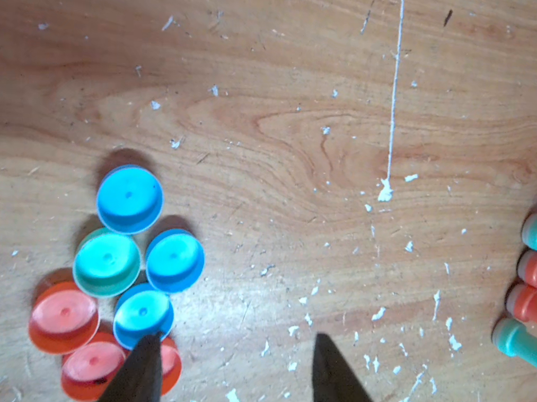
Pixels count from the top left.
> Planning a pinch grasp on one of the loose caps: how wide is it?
0.027 m.
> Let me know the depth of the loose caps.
0.152 m.
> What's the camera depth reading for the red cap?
0.157 m.
